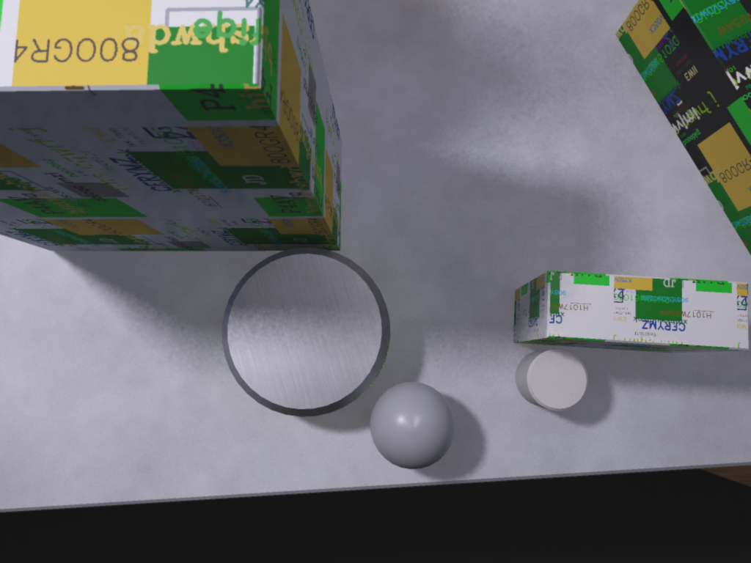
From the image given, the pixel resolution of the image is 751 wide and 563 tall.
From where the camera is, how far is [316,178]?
0.744 ft

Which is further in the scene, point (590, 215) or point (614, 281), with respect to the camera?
point (590, 215)

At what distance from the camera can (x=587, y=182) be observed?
329 mm

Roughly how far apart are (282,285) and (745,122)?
0.237 meters

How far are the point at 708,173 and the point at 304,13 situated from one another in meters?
0.244

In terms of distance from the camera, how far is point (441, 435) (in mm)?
276

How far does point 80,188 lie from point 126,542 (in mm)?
804

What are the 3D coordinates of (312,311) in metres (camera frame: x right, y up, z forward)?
(-0.032, -0.015, 0.289)

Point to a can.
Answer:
(306, 332)

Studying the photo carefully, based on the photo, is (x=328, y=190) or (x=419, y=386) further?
(x=419, y=386)

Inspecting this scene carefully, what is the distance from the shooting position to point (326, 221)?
261mm

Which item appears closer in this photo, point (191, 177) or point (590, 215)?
point (191, 177)

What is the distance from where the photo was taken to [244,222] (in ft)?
0.857

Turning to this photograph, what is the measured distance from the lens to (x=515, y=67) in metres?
0.340

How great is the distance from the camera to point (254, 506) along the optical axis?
3.327 feet

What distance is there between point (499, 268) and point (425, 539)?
1.850ft

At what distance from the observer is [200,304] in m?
0.327

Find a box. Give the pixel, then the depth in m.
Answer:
[632, 313], 0.247 m

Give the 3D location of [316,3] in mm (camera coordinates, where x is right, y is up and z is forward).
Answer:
(-36, 168, 349)
